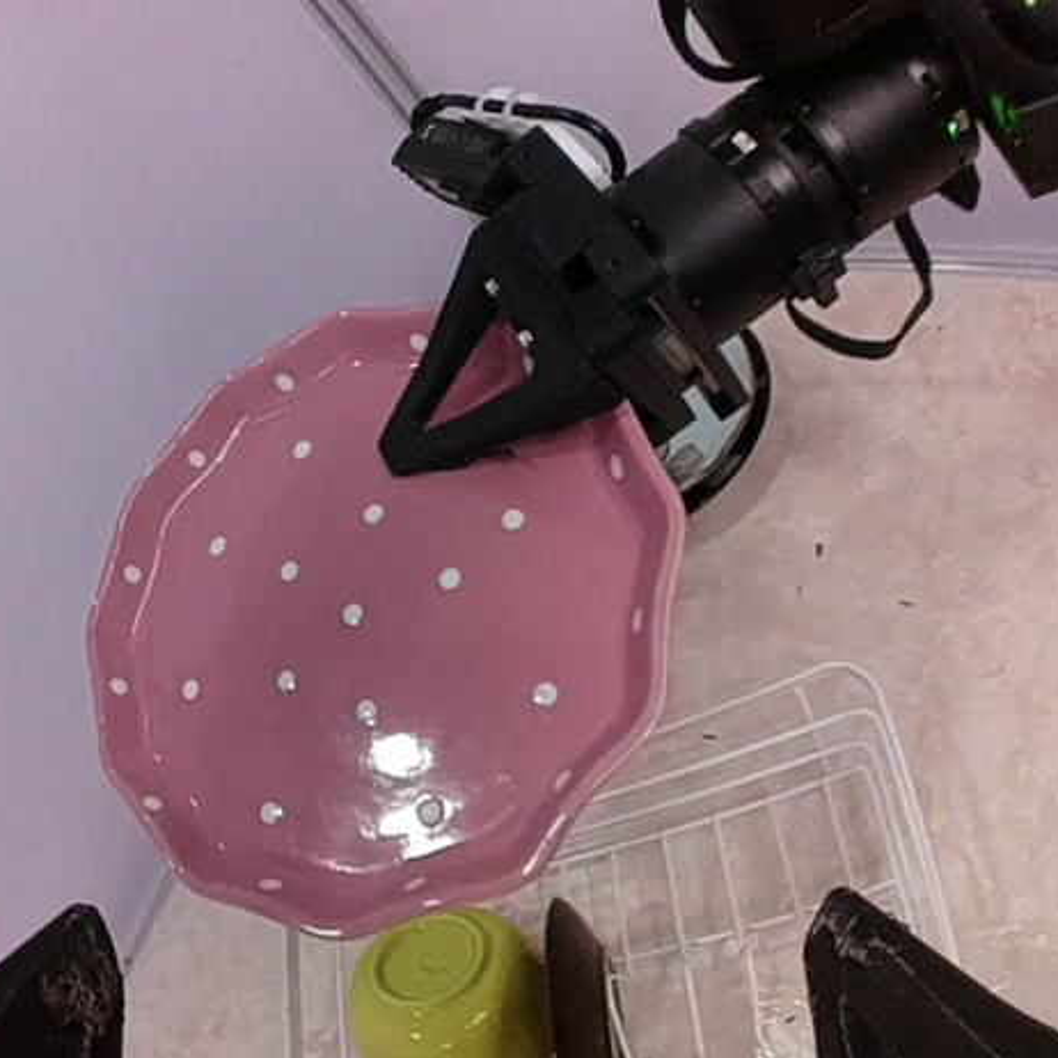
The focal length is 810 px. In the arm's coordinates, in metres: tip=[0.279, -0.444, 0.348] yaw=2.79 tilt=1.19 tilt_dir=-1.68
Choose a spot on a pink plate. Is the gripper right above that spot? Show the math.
Pink plate: at (372, 681)
Where the gripper would land: (822, 1016)
Error right in the picture ≈ -0.068 m
Error up in the picture ≈ 0.091 m
Picture right, in the arm's axes = (cos(yaw), sin(yaw)) = (cos(2.79), sin(2.79)) = (-0.939, 0.344)
Picture up, in the arm's axes = (-sin(yaw), cos(yaw)) = (-0.344, -0.939)
Move = error right * picture right + error up * picture up = -0.068 * (-0.939, 0.344) + 0.091 * (-0.344, -0.939) = (0.033, -0.109) m
New position = tip + move = (0.279, -0.444) + (0.033, -0.109) = (0.312, -0.553) m
Distance to move = sqrt(0.033^2 + (-0.109)^2) = 0.114 m
Lined up (within 0.02 m)? 0.114 >= 0.02, so no
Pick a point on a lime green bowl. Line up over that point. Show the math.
Lime green bowl: at (449, 995)
Where the gripper would land: (822, 1016)
Error right in the picture ≈ -0.145 m
Error up in the picture ≈ 0.028 m
Picture right, in the arm's axes = (cos(yaw), sin(yaw)) = (cos(2.79), sin(2.79)) = (-0.939, 0.344)
Picture up, in the arm's axes = (-sin(yaw), cos(yaw)) = (-0.344, -0.939)
Move = error right * picture right + error up * picture up = -0.145 * (-0.939, 0.344) + 0.028 * (-0.344, -0.939) = (0.127, -0.076) m
New position = tip + move = (0.279, -0.444) + (0.127, -0.076) = (0.406, -0.520) m
Distance to move = sqrt(0.127^2 + (-0.076)^2) = 0.148 m
Lined up before moving (within 0.02 m)? 0.148 >= 0.02, so no
